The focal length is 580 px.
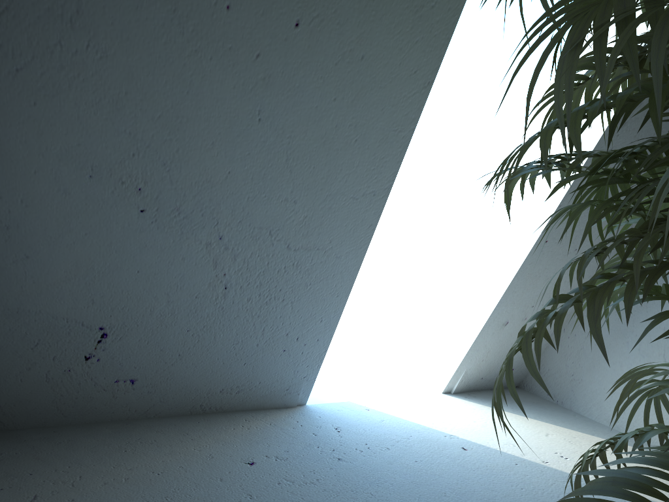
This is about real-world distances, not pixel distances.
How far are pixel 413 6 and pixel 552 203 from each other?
3.18 feet

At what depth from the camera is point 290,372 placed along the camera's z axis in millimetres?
2238

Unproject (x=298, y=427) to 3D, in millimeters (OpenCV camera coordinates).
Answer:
(-133, 658, 2166)

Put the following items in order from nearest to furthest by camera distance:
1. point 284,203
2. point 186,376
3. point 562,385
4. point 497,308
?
point 284,203
point 186,376
point 497,308
point 562,385

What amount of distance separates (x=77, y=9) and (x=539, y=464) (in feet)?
6.13

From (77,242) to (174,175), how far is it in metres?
0.33

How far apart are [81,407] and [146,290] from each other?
60cm

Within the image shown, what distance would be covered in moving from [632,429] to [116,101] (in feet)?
7.04

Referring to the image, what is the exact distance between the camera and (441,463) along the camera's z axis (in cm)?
190

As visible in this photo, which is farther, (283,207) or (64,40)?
(283,207)

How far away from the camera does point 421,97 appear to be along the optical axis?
157cm

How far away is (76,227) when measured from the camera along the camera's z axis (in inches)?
60.5

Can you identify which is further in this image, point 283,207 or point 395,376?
point 395,376

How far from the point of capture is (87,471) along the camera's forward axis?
1.72 meters

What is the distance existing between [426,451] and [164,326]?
984 mm

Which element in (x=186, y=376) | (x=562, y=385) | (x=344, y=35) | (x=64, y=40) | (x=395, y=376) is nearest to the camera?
(x=64, y=40)

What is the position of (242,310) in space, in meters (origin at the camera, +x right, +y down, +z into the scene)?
(-0.31, 0.20, 1.93)

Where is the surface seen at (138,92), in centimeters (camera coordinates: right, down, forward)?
(-46, -37, 134)

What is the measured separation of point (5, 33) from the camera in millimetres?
1185

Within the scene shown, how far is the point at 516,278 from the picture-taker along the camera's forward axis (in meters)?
2.24

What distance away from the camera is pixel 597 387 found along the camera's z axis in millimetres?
2393

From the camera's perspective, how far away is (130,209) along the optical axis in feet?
5.08

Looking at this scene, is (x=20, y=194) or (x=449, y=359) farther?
(x=449, y=359)
